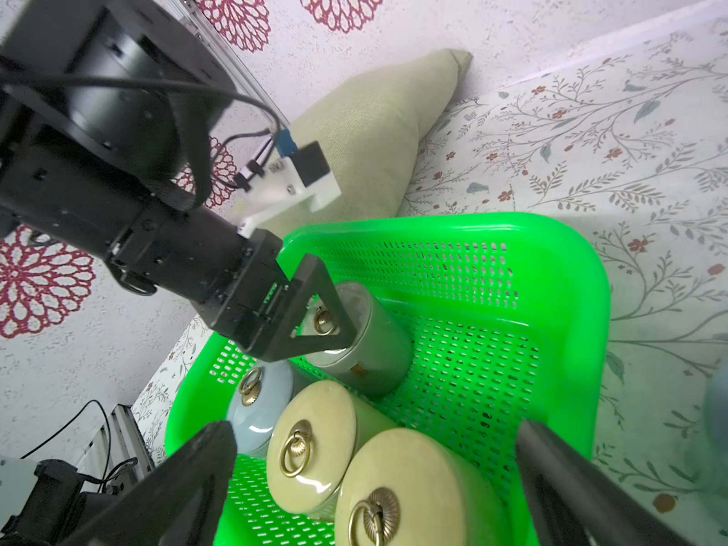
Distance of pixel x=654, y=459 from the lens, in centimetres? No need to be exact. 18 cm
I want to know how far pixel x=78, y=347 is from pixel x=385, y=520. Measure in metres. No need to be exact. 0.76 m
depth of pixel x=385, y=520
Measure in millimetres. 152 mm
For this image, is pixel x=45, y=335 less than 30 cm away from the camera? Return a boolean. false
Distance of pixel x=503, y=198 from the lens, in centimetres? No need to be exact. 36 cm
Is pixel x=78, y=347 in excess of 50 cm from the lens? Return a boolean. true
